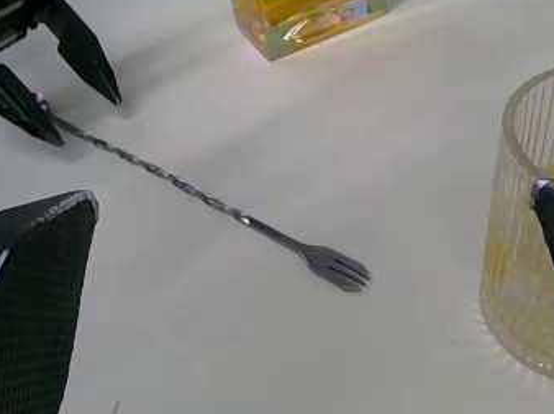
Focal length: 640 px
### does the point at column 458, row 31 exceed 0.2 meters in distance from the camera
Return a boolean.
True

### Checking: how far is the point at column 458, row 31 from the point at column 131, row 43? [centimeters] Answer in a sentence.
The 3D distance between the point at column 458, row 31 and the point at column 131, row 43 comes to 21.1 centimeters.

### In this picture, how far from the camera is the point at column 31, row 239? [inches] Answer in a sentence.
From where the picture was taken, the point at column 31, row 239 is about 3.0 inches away.

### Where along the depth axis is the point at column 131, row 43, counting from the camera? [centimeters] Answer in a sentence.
The estimated depth of the point at column 131, row 43 from the camera is 42.2 centimeters.

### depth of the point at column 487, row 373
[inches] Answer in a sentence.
The point at column 487, row 373 lies at roughly 9.6 inches from the camera.

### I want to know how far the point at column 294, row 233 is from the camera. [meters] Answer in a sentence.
The point at column 294, row 233 lies at roughly 0.297 meters from the camera.

